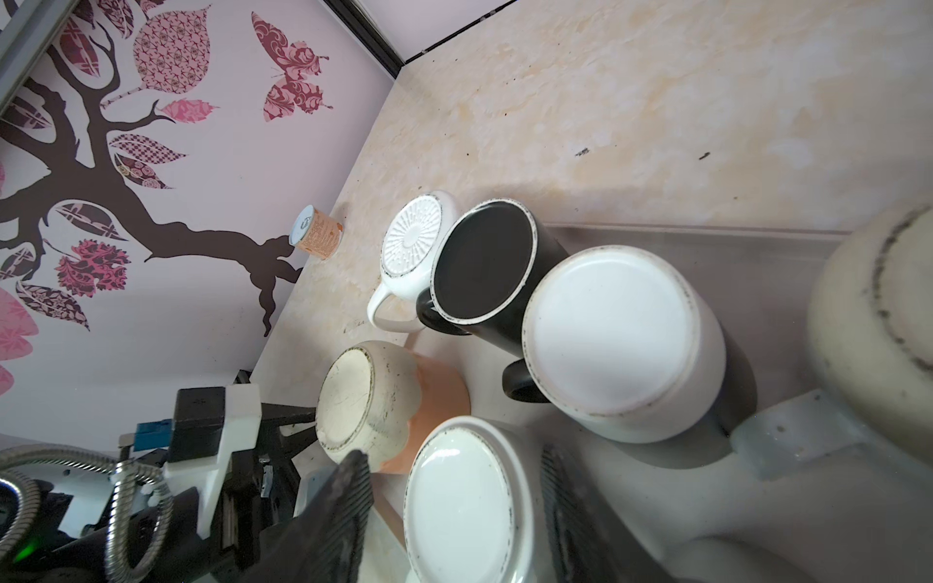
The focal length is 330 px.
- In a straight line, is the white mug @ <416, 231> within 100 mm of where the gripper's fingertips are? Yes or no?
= no
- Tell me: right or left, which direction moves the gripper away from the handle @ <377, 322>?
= right
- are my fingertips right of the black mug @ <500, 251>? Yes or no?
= no
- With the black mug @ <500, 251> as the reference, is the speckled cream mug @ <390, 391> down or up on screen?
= down
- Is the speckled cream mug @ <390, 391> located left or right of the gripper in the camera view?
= left
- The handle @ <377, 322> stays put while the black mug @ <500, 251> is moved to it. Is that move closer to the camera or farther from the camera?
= farther
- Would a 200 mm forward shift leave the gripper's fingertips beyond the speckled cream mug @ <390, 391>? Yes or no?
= yes
